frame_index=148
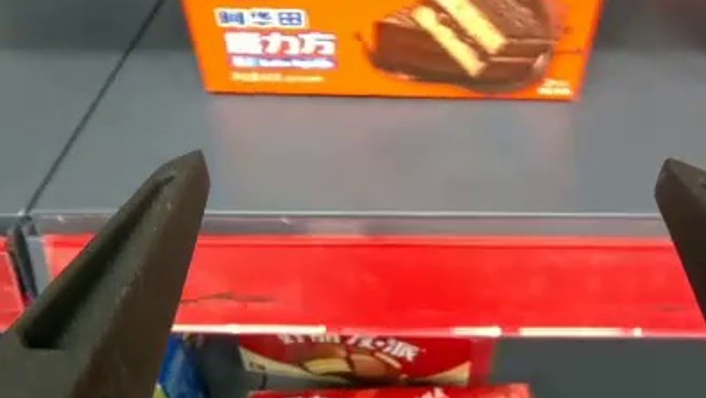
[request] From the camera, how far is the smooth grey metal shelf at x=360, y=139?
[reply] 25.5 cm from the camera.
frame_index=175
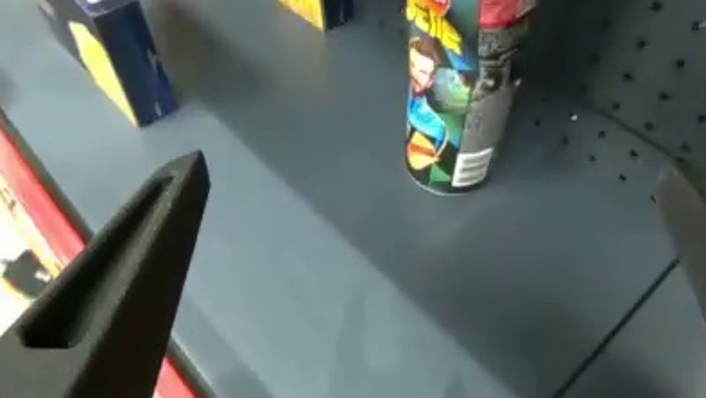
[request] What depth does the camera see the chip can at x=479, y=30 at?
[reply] Close to 29.6 cm.
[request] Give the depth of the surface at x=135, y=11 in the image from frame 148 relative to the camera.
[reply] The camera is 34.5 cm from the surface at x=135, y=11 in the image from frame 148.
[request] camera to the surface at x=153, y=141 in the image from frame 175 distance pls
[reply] About 45.7 cm from the camera.
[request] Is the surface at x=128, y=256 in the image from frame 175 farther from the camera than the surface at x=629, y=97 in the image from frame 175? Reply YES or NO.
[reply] NO
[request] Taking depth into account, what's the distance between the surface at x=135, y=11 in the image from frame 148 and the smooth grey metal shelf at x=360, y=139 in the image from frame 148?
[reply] About 17.7 cm apart.
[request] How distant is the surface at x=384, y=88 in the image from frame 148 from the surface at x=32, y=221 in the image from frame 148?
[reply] They're about 15.6 cm apart.
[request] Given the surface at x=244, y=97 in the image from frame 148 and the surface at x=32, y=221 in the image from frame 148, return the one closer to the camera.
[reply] That would be the surface at x=32, y=221 in the image from frame 148.
